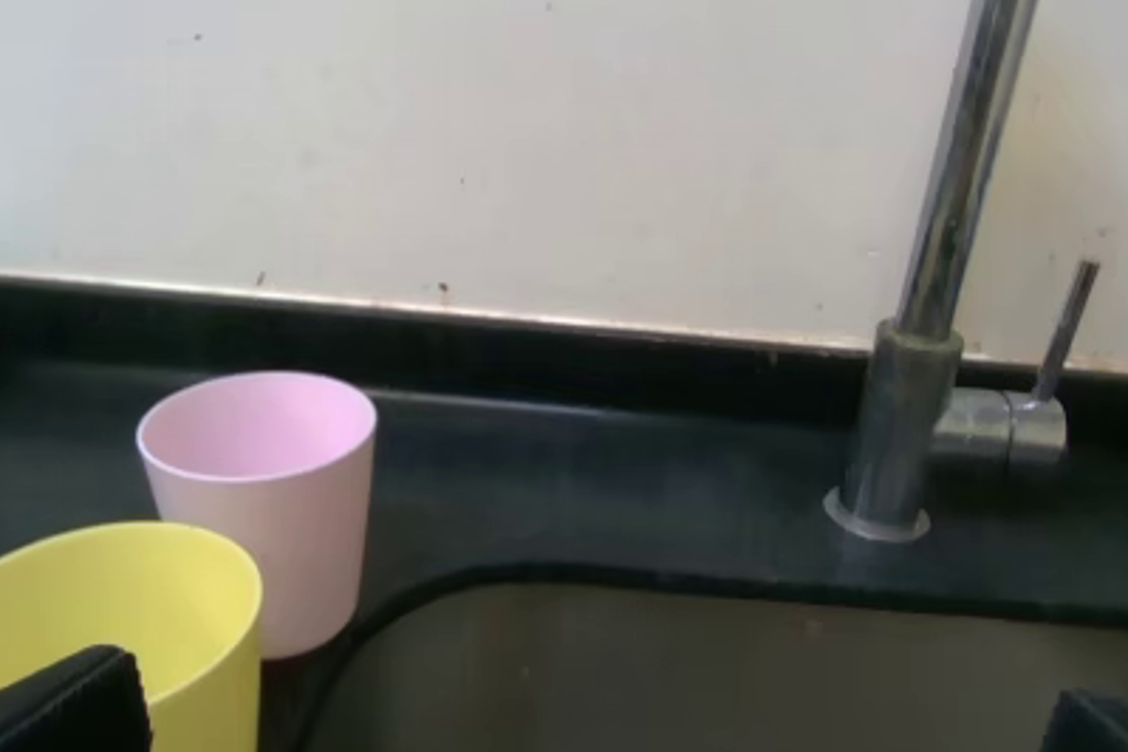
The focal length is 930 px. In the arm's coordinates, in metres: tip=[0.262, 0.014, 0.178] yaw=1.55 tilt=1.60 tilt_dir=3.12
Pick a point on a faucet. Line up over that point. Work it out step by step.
Faucet: at (925, 416)
Where the gripper would land: below the picture
Offset right in the picture ≈ 0.142 m
Offset up in the picture ≈ 0.282 m
Picture right, in the arm's axes = (cos(yaw), sin(yaw)) = (cos(1.55), sin(1.55)) = (0.021, 1.000)
Picture up, in the arm's axes = (-sin(yaw), cos(yaw)) = (-1.000, 0.021)
Move = offset right * picture right + offset up * picture up = 0.142 * (0.021, 1.000) + 0.282 * (-1.000, 0.021) = (-0.279, 0.148) m
Target = tip + move = (0.262, 0.014) + (-0.279, 0.148) = (-0.017, 0.162) m
Length of the move = sqrt((-0.279)^2 + 0.148^2) = 0.316 m
Already lined up (within 0.02 m)? 0.316 >= 0.02, so no
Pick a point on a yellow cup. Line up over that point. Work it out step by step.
Yellow cup: at (148, 586)
Where the gripper would land: below the picture
Offset right in the picture ≈ -0.126 m
Offset up in the picture ≈ 0.130 m
Picture right, in the arm's axes = (cos(yaw), sin(yaw)) = (cos(1.55), sin(1.55)) = (0.021, 1.000)
Picture up, in the arm's axes = (-sin(yaw), cos(yaw)) = (-1.000, 0.021)
Move = offset right * picture right + offset up * picture up = -0.126 * (0.021, 1.000) + 0.130 * (-1.000, 0.021) = (-0.133, -0.123) m
Target = tip + move = (0.262, 0.014) + (-0.133, -0.123) = (0.129, -0.109) m
Length of the move = sqrt((-0.133)^2 + (-0.123)^2) = 0.181 m
Already lined up (within 0.02 m)? 0.181 >= 0.02, so no
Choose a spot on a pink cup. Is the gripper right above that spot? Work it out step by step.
Pink cup: at (261, 439)
Where the gripper would land: below the picture
Offset right in the picture ≈ -0.121 m
Offset up in the picture ≈ 0.215 m
Picture right, in the arm's axes = (cos(yaw), sin(yaw)) = (cos(1.55), sin(1.55)) = (0.021, 1.000)
Picture up, in the arm's axes = (-sin(yaw), cos(yaw)) = (-1.000, 0.021)
Move = offset right * picture right + offset up * picture up = -0.121 * (0.021, 1.000) + 0.215 * (-1.000, 0.021) = (-0.218, -0.116) m
Target = tip + move = (0.262, 0.014) + (-0.218, -0.116) = (0.044, -0.102) m
Length of the move = sqrt((-0.218)^2 + (-0.116)^2) = 0.247 m
Lined up (within 0.02 m)? 0.247 >= 0.02, so no
